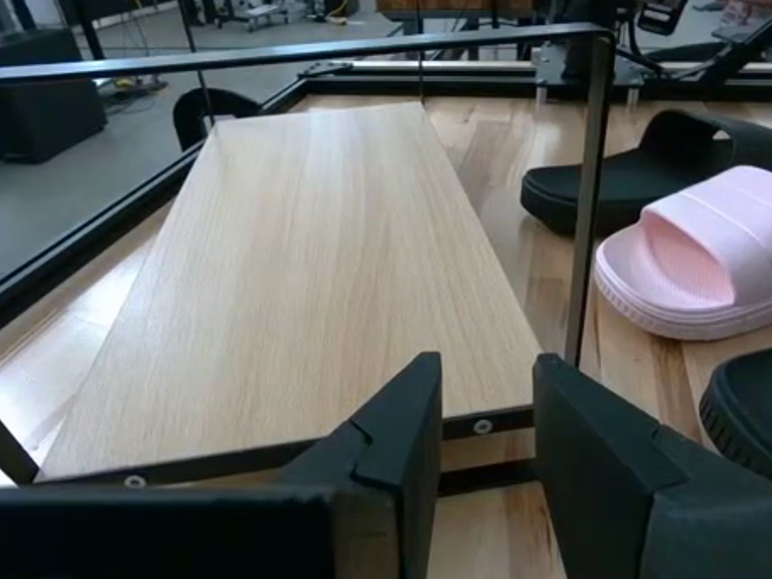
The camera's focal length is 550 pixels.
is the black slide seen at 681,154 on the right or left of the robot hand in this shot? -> right
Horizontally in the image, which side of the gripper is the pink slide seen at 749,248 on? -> right
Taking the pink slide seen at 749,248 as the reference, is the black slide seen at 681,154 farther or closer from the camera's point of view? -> farther
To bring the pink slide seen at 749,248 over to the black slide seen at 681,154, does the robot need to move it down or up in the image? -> up
